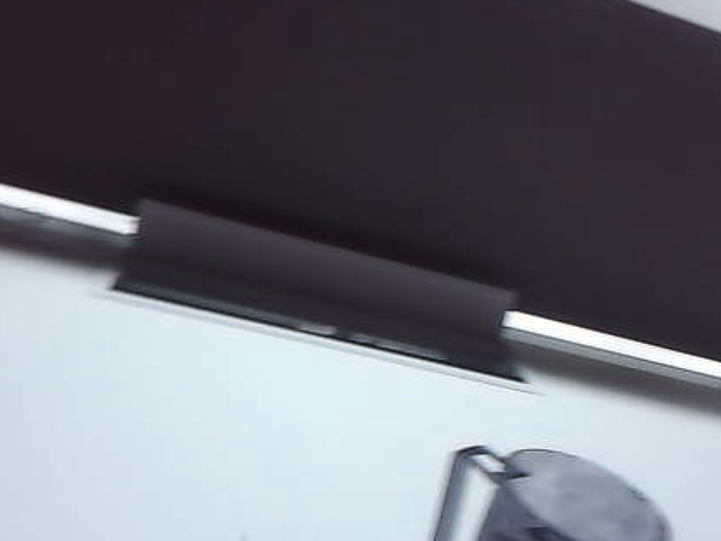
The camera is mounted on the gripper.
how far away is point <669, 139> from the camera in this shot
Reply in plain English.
Around 74.9 centimetres.
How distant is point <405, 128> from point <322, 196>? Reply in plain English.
It comes to 9.9 centimetres.
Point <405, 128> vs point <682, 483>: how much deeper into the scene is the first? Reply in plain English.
Around 12.3 centimetres deeper.
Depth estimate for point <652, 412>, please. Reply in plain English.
Roughly 72.3 centimetres.
